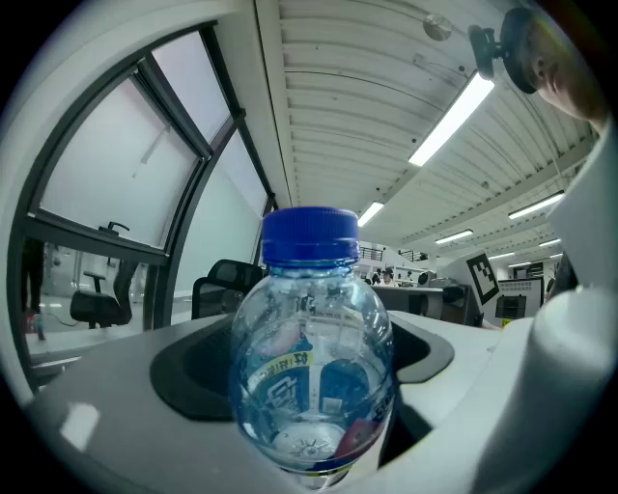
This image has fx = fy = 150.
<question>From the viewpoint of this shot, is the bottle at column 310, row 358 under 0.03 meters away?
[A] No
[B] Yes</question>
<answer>A</answer>
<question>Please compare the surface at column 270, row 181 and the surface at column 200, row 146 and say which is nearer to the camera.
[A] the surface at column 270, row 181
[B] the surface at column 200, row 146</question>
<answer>B</answer>
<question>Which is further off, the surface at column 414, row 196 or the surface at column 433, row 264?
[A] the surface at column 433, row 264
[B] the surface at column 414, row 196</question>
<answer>A</answer>
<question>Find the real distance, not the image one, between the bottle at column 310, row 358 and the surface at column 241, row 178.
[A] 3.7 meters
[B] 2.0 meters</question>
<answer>B</answer>
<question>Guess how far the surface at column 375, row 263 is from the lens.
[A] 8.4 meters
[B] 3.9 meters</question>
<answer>B</answer>
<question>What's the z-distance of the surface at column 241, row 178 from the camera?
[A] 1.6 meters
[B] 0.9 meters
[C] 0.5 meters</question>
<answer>A</answer>
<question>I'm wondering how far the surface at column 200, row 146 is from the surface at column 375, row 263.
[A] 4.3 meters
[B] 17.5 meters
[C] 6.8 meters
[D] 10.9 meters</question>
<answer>A</answer>
